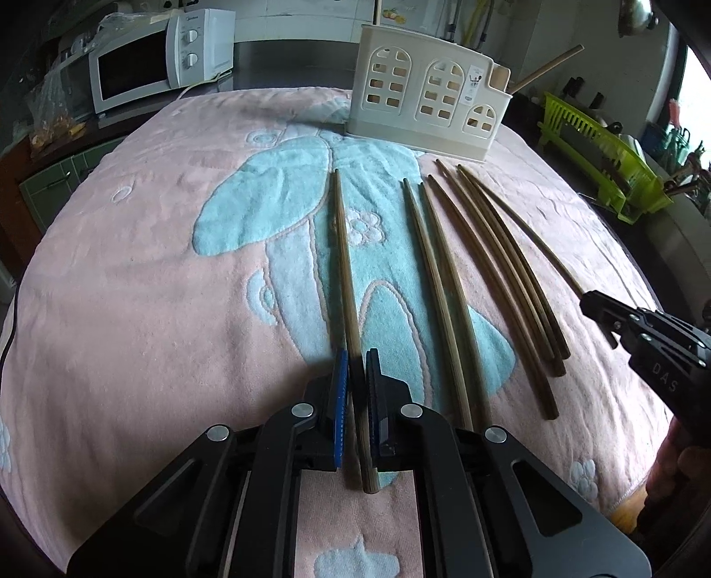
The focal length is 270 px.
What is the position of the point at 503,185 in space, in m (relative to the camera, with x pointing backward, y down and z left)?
(-0.284, -0.124, -0.176)

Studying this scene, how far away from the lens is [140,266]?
0.140 meters

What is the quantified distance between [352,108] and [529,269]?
0.831 feet

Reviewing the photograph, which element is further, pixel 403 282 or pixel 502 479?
pixel 403 282

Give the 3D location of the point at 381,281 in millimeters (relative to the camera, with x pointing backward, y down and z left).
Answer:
(-168, -4, -15)

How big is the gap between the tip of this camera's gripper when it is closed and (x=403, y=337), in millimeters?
30

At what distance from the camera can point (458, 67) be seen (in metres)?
0.212

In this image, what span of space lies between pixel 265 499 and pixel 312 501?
0.211ft

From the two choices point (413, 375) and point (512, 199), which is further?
point (512, 199)

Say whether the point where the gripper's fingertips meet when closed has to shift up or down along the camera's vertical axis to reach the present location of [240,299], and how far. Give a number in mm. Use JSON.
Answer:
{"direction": "up", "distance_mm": 29}

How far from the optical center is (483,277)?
0.183 metres

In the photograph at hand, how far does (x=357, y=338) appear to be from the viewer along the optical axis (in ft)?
0.455

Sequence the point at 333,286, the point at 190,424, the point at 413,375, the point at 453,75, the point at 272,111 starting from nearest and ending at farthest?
the point at 190,424
the point at 413,375
the point at 333,286
the point at 453,75
the point at 272,111

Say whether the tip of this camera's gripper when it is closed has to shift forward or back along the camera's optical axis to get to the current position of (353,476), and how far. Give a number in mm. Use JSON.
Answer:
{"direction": "back", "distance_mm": 32}

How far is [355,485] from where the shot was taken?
9.6cm

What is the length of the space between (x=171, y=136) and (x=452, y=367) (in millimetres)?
405

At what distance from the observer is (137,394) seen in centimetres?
9.6

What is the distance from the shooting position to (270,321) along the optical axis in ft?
0.454

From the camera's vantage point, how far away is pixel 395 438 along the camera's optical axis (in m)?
0.069

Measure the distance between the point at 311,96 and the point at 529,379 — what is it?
1.690 feet

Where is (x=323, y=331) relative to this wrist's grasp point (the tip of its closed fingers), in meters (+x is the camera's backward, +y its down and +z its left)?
(-0.010, -0.012, 0.018)

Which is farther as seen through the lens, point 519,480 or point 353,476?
point 353,476

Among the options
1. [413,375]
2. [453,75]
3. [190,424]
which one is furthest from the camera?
[453,75]

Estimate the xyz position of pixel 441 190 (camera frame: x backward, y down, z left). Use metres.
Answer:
(-0.239, -0.092, -0.078)

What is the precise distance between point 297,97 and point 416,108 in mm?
260

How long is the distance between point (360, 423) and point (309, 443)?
5.0cm

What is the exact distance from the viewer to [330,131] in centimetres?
29.7
